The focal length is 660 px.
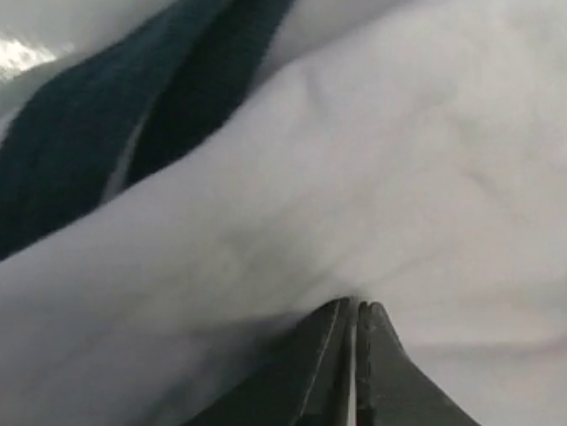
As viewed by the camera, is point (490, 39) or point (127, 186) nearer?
point (127, 186)

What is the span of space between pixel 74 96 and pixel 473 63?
0.277 ft

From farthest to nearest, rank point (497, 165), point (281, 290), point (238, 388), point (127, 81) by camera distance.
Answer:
1. point (497, 165)
2. point (281, 290)
3. point (127, 81)
4. point (238, 388)

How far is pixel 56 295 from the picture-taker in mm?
115

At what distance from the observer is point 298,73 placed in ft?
0.422

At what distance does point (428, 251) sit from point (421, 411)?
0.078m

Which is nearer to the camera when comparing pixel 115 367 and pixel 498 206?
pixel 115 367

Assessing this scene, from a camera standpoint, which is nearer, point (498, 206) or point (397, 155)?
point (397, 155)

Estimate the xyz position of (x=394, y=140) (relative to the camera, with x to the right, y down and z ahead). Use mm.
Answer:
(24, -16, 141)

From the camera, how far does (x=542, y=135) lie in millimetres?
163

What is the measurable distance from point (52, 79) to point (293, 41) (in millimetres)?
48

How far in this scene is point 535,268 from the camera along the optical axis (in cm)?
17.9

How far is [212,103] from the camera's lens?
0.420 ft

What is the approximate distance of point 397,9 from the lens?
13.6cm

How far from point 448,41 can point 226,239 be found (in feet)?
0.211

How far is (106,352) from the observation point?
12.4 centimetres

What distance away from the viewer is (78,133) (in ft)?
0.378

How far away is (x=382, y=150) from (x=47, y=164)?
0.065 m

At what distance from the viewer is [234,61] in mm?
128

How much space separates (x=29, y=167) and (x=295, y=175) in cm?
4.6

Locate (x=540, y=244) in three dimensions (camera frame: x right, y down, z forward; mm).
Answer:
(73, 9, 177)

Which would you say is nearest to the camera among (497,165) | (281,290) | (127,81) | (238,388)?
(238,388)

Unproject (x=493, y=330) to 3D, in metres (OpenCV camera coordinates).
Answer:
(0.059, 0.033, 0.178)
